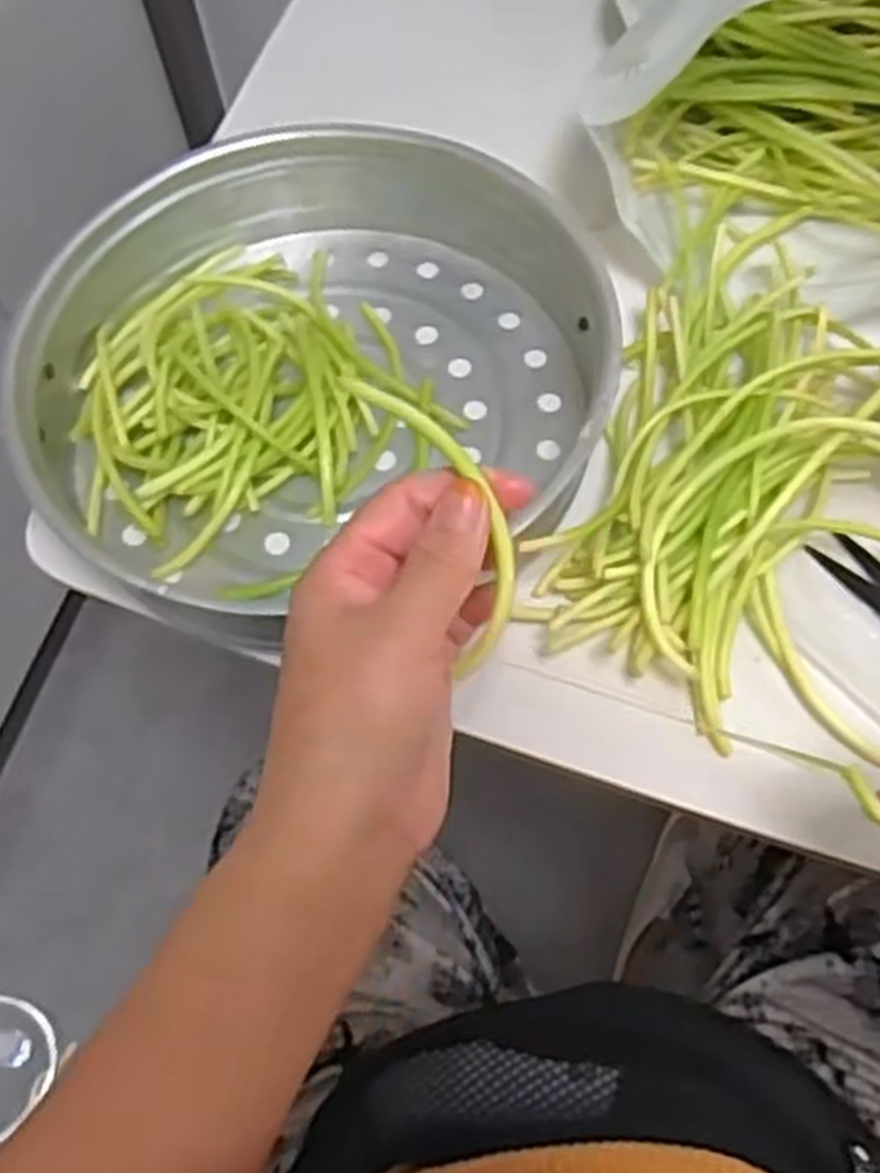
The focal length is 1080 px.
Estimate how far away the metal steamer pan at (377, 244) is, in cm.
50.0
